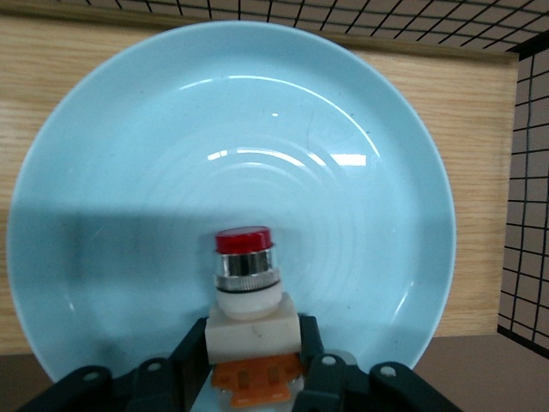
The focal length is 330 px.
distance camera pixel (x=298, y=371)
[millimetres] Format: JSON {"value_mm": 127}
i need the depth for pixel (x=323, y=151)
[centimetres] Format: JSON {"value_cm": 15.6}
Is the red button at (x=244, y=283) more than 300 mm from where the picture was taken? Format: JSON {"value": false}
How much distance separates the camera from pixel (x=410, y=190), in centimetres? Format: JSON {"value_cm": 15.9}
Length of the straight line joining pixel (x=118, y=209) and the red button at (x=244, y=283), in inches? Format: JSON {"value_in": 2.5}
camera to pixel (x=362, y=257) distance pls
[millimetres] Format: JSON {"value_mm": 162}
